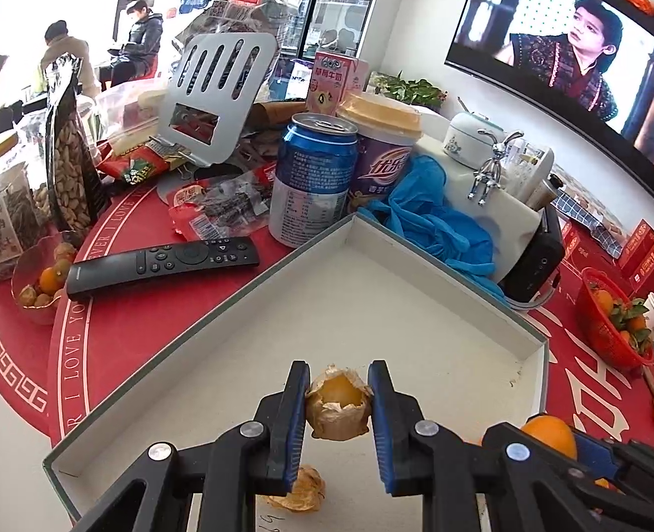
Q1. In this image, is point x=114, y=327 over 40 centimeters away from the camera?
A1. no

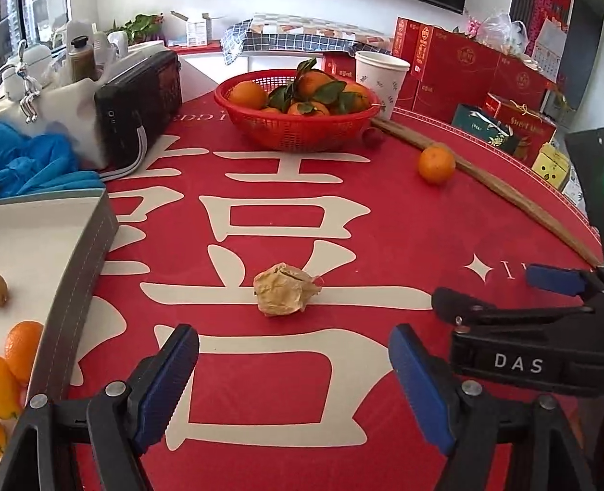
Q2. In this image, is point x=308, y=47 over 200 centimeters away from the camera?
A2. no

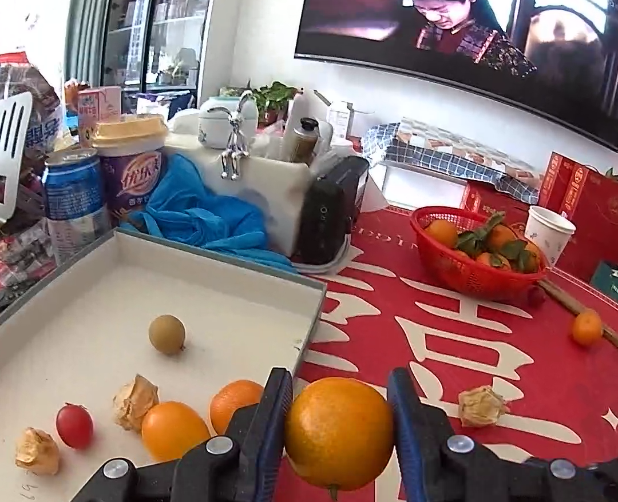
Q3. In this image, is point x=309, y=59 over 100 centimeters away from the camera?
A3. yes

